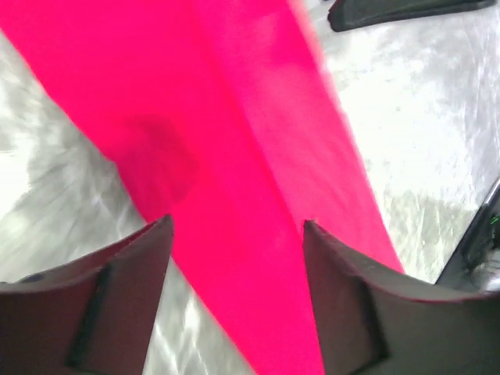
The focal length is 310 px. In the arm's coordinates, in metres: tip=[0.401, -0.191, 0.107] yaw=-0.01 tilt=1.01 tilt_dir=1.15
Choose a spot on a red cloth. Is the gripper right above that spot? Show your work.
Red cloth: pixel (201, 95)
Going straight down, the gripper lands at: (178, 213)
Offset right in the image ~ 0.013 m
Offset up in the image ~ 0.086 m
Image right, in the arm's axes = (cos(yaw), sin(yaw)) = (cos(-0.01), sin(-0.01)) = (1.000, -0.010)
Image up, in the arm's axes = (-sin(yaw), cos(yaw)) = (0.010, 1.000)
Move = offset right * image right + offset up * image up = 0.013 * (1.000, -0.010) + 0.086 * (0.010, 1.000) = (0.014, 0.086) m
New position = tip + move = (0.401, -0.191) + (0.014, 0.086) = (0.415, -0.105) m
Length of the move = sqrt(0.014**2 + 0.086**2) = 0.087 m
Lined up (within 0.02 m)? 0.087 >= 0.02, so no
